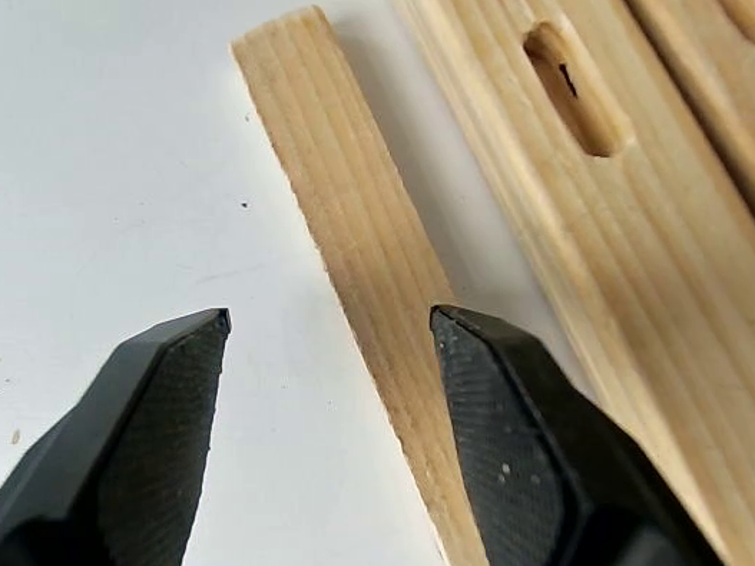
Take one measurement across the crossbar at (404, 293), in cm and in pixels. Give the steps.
Actual size ≈ 2.7 cm
Edges: (346, 318), (447, 276)
Size in pixels = √((447 − 346)² + (318 − 276)²) = 109 px
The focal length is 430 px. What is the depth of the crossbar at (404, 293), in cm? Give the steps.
Distance from the camera = focal length × actual size / size in pixels = 430 × 2.7 / 109 = 10.7 cm
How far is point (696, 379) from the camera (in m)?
0.09
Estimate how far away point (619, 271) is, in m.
0.10
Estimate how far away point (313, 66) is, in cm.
11.7
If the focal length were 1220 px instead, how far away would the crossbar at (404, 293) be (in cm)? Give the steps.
Distance from the camera = focal length × actual size / size in pixels = 1220 × 2.7 / 109 = 30.2 cm
